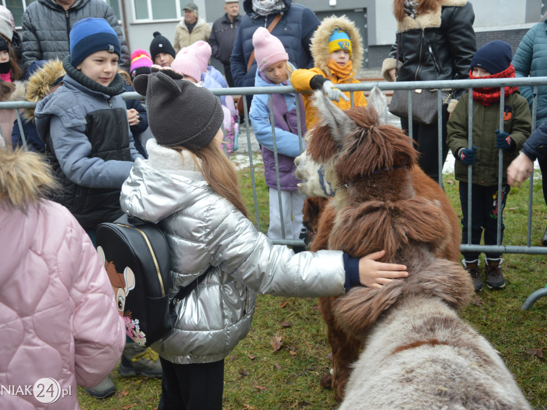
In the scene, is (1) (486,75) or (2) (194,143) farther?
(1) (486,75)

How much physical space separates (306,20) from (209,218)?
3.96 m

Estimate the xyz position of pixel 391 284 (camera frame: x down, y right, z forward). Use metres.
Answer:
(0.32, 0.48, 1.92)

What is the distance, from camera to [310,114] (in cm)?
387

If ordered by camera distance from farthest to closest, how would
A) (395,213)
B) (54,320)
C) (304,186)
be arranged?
(304,186), (395,213), (54,320)

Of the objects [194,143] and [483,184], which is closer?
[194,143]

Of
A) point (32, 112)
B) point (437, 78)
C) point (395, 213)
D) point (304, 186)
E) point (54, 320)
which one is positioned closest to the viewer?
point (54, 320)

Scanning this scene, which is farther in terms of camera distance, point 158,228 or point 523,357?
point 523,357

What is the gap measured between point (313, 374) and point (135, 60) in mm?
4775

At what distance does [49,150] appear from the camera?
323 centimetres

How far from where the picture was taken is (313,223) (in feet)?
11.8

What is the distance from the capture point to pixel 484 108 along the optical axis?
12.8ft

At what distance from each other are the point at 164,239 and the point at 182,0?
623 inches

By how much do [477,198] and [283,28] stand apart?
275cm

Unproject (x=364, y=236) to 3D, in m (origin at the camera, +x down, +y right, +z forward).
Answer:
(0.13, 0.39, 2.03)

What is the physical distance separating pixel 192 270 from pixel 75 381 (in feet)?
2.02

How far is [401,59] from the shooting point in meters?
4.95

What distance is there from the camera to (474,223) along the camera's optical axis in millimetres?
4177

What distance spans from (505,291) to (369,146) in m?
2.81

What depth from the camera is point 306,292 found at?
204 cm

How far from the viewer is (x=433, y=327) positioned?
5.53ft

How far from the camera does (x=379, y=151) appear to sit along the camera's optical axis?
2.08m

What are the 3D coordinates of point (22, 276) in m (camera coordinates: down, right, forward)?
(0.22, -0.77, 1.46)
